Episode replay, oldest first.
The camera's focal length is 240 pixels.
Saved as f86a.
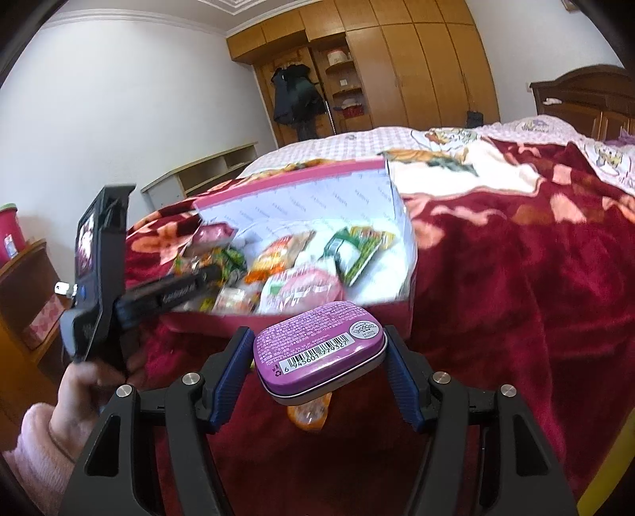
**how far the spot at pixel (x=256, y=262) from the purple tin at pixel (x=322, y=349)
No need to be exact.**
18 cm

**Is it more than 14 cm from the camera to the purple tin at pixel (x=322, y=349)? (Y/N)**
N

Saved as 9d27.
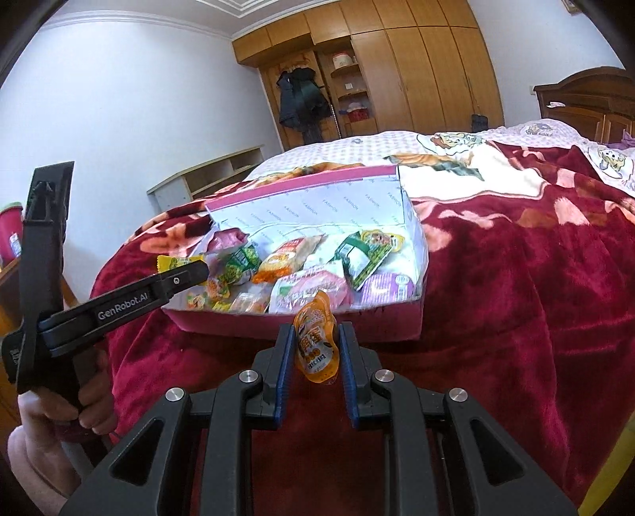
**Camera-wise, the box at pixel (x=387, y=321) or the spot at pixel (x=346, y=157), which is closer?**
The box at pixel (x=387, y=321)

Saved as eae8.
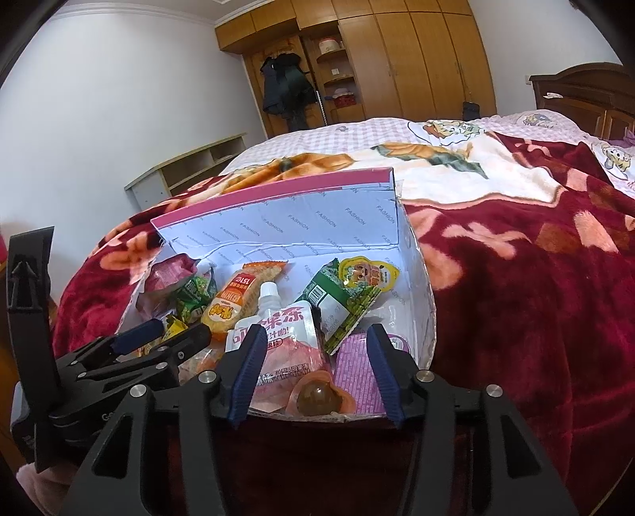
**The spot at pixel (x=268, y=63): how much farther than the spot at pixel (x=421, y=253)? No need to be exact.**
221 cm

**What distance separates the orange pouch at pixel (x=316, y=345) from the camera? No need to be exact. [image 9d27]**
11 cm

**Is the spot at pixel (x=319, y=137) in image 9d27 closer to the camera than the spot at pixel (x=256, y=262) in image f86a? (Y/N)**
N

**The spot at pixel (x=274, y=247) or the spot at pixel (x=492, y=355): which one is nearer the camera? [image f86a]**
The spot at pixel (x=492, y=355)

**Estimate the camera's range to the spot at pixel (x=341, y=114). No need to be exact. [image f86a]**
274 cm

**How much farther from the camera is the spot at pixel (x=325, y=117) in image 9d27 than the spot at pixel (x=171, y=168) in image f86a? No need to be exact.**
132 cm

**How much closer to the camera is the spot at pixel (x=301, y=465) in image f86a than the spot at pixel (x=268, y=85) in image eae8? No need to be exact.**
241 cm

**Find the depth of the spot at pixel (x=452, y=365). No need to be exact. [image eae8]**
14 cm

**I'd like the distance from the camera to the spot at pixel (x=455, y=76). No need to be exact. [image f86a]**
178 cm

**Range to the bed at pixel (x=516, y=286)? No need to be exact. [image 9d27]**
16 cm

